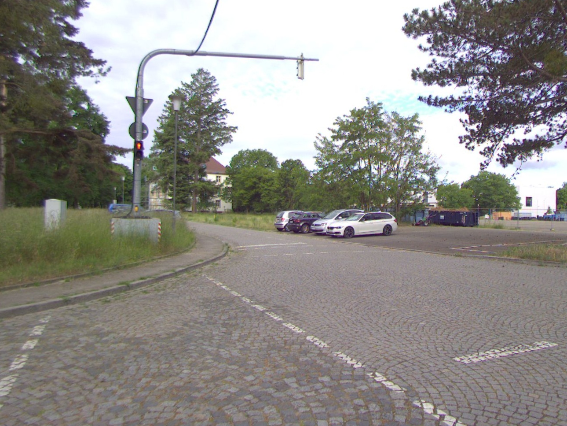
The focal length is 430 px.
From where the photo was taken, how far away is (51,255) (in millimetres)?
9957

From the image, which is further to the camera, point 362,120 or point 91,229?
point 362,120

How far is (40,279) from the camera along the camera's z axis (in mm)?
8955

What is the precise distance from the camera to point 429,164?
3639cm

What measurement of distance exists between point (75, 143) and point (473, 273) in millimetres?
22667

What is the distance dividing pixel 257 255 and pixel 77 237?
16.4 feet

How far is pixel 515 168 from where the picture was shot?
21.4m

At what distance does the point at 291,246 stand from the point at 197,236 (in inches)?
228

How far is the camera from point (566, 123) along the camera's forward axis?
1904 cm

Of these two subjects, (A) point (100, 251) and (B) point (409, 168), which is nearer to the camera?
(A) point (100, 251)

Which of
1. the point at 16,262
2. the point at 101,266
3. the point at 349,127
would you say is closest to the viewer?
the point at 16,262

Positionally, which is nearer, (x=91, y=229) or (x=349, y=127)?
(x=91, y=229)

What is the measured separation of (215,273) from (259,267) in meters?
1.25

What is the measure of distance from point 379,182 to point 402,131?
4871 mm

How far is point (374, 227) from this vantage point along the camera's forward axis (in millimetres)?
25615

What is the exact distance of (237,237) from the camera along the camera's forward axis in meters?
21.7

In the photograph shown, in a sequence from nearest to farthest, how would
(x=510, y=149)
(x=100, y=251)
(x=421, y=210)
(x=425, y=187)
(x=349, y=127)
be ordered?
(x=100, y=251) < (x=510, y=149) < (x=349, y=127) < (x=425, y=187) < (x=421, y=210)

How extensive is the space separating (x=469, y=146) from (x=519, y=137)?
2.66 m

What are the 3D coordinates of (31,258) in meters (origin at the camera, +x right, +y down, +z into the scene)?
(-5.03, 0.88, 9.41)

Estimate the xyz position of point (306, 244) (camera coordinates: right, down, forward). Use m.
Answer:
(0.97, 1.19, 17.21)

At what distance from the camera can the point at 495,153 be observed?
2199cm

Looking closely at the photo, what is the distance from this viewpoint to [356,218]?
25.1m

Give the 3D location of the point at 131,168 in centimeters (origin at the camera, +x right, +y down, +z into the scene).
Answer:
(-483, -137, 1453)
